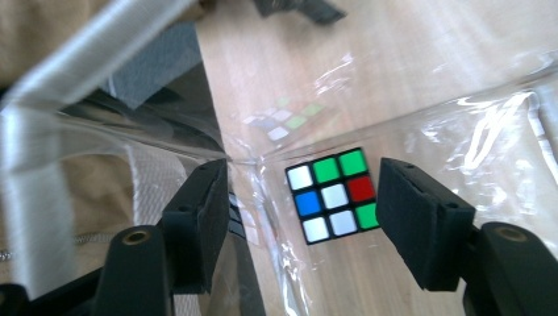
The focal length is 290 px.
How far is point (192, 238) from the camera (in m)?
0.068
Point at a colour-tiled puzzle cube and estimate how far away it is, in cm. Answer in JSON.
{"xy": [330, 181], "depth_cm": 19.6}
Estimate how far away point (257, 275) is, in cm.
26.3
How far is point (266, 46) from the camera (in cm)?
27.1
